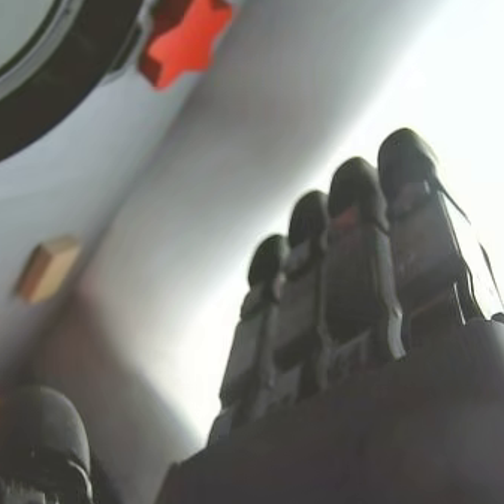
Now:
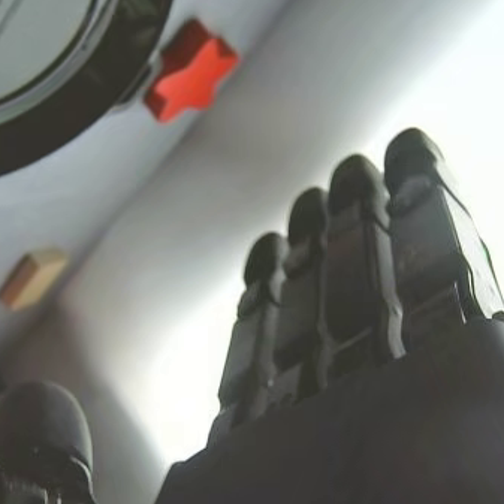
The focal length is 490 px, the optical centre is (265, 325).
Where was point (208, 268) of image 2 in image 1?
[226, 247]
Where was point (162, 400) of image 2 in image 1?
[191, 380]
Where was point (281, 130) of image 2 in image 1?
[288, 84]
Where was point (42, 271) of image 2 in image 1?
[57, 261]
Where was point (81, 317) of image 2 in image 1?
[102, 304]
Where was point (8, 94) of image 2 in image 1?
out of view
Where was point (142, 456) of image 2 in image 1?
[178, 437]
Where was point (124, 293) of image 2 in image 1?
[142, 276]
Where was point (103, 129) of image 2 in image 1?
[100, 102]
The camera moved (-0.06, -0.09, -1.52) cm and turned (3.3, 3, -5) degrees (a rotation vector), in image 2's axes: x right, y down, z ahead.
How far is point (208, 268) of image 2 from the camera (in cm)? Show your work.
Same point in image 1: (226, 247)
Lens distortion: small
Corrected for the turn = (226, 247) rotated by (-3.3, -3, 5) degrees = (206, 271)
Disparity in y = 271 - 268 = 3 px, too small to triangulate
Depth: about 42.3 cm
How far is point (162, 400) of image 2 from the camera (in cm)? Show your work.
Same point in image 1: (191, 380)
Lens distortion: small
Corrected for the turn = (191, 380) rotated by (-3.3, -3, 5) degrees = (158, 402)
Disparity in x = 158 - 162 = -4 px, too small to triangulate
Depth: about 49.6 cm
